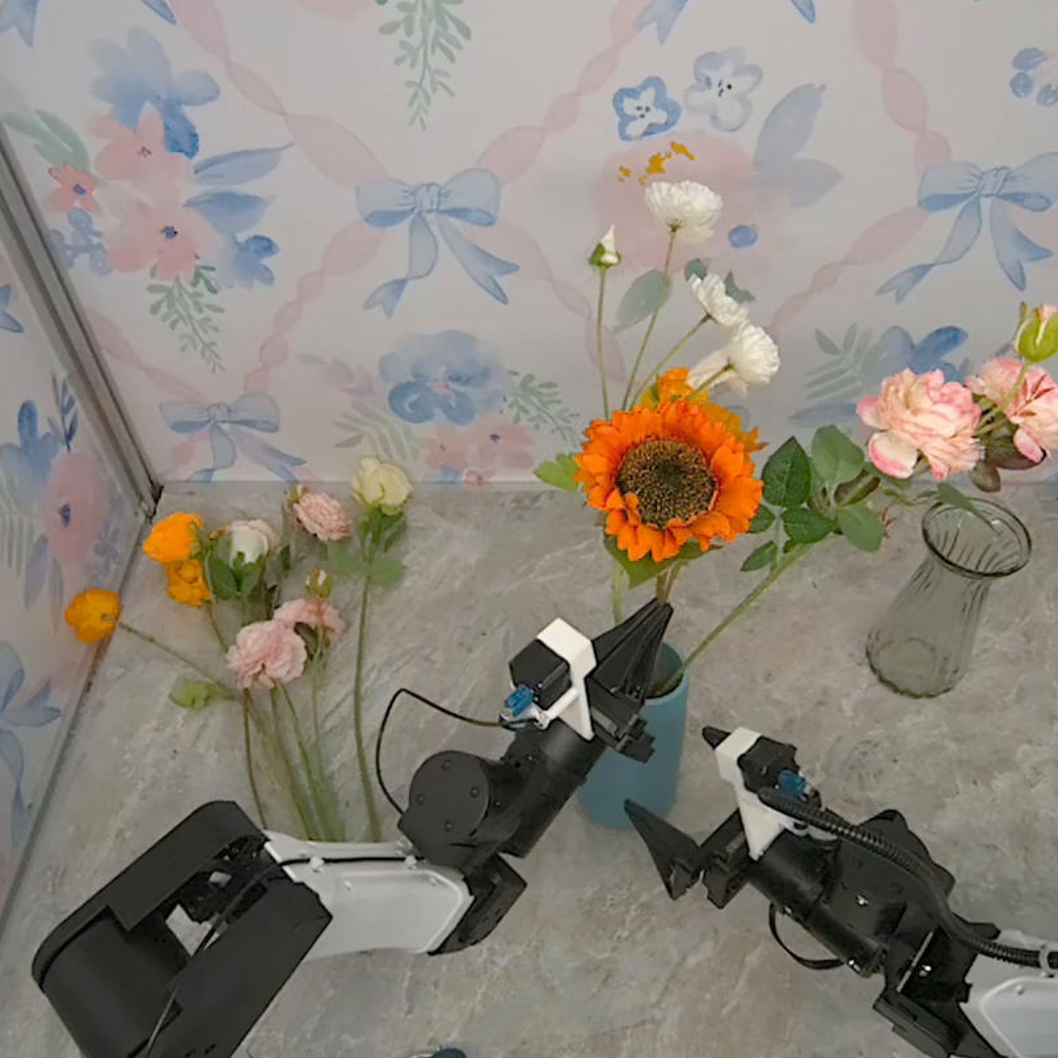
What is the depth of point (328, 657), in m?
1.06
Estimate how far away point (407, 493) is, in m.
1.20
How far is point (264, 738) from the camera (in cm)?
99.2
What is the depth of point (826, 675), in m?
1.06
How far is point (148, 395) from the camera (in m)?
1.16
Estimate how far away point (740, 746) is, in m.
0.68
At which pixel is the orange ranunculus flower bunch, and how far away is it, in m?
(172, 538), 1.113 m
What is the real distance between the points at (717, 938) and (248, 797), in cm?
46.7
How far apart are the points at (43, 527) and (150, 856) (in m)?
0.69
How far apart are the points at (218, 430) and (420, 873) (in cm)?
77.3
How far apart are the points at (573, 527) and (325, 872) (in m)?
0.72
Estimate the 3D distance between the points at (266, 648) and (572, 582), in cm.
35.8
